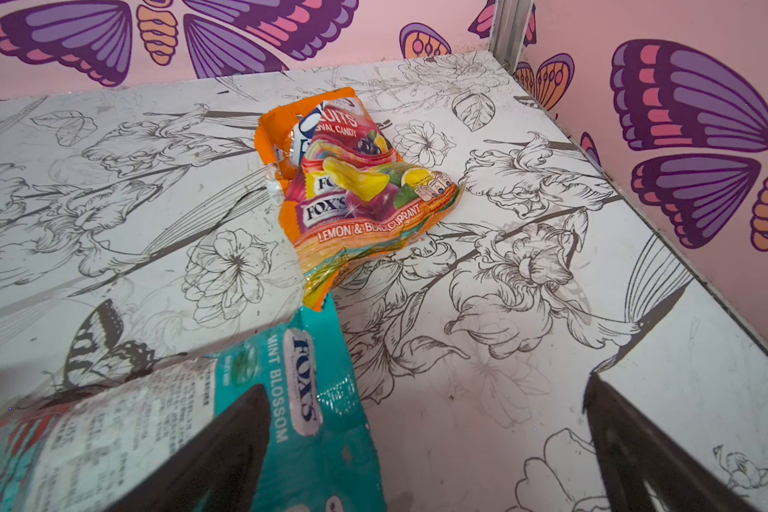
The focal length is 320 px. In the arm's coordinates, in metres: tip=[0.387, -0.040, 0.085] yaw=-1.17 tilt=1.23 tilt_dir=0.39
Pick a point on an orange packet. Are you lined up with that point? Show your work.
Orange packet: at (359, 189)
Going straight down, the gripper lands at: (422, 457)
Gap right in the picture ≈ -0.042 m
Gap up in the picture ≈ 0.120 m
Picture right, in the arm's axes = (cos(yaw), sin(yaw)) = (cos(-1.17), sin(-1.17)) = (0.390, -0.921)
Picture up, in the arm's axes = (-sin(yaw), cos(yaw)) = (0.921, 0.390)
Move = gap right × picture right + gap up × picture up = -0.042 × (0.390, -0.921) + 0.120 × (0.921, 0.390) = (0.094, 0.085) m
Target = tip + move = (0.387, -0.040) + (0.094, 0.085) = (0.481, 0.045) m
Length of the move = √(0.094² + 0.085²) = 0.127 m
Lined up (within 0.02 m)? 0.127 ≥ 0.02, so no
